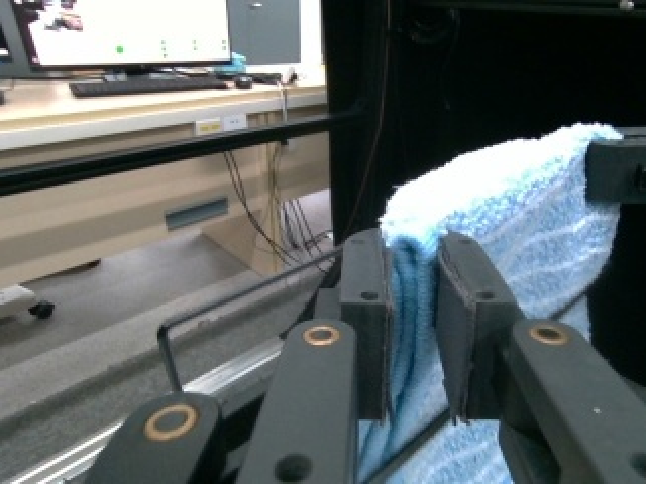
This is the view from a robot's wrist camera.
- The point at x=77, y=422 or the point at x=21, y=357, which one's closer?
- The point at x=77, y=422.
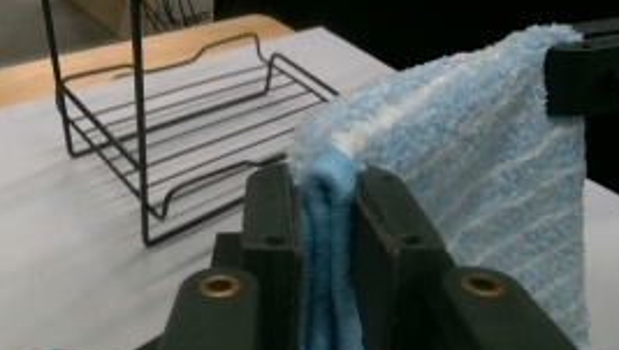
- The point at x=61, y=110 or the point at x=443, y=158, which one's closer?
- The point at x=443, y=158.
